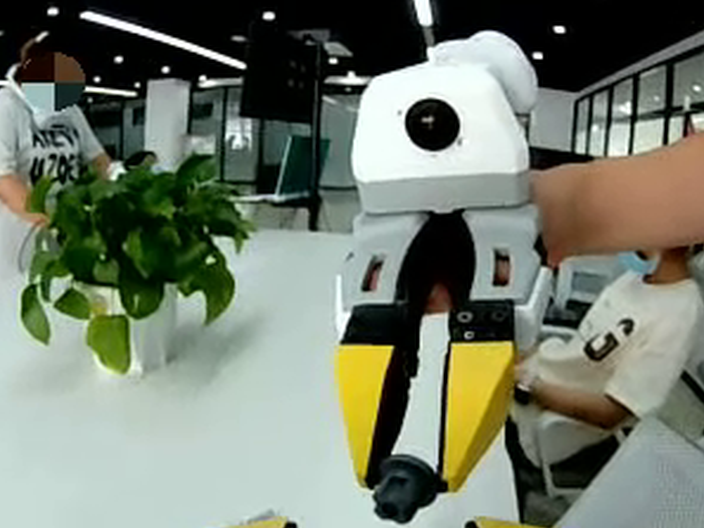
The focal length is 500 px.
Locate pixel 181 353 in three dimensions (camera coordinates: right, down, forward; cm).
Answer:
(-27.1, 13.8, 75.2)

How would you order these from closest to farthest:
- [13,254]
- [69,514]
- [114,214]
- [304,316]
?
[69,514] → [114,214] → [304,316] → [13,254]

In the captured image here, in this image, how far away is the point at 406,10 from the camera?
4.54 meters

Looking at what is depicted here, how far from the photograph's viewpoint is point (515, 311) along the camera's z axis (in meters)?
0.17

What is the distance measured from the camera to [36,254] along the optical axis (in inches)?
24.14

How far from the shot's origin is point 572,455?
993 mm

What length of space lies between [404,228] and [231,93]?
19.264ft

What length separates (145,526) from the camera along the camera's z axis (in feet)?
1.22

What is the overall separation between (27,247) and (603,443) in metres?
1.63

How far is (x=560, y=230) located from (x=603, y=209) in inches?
1.31

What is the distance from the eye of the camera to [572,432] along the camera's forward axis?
0.93 meters

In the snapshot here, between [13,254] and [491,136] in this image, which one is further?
[13,254]

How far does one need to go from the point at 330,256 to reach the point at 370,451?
1.40 metres

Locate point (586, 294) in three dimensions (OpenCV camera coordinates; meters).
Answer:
(1.020, 0.120, 2.016)

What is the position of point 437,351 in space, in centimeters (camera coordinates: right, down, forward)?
(13.9, 14.2, 80.2)

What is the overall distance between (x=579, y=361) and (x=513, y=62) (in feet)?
2.89

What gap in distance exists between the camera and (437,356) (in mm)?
786

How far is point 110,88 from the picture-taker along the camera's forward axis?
17.800 ft

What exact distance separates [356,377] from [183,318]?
2.711ft

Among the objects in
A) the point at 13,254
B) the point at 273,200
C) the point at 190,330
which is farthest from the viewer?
the point at 273,200

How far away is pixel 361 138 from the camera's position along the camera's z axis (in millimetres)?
221

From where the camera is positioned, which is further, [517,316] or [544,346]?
[544,346]

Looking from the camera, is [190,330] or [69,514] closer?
[69,514]
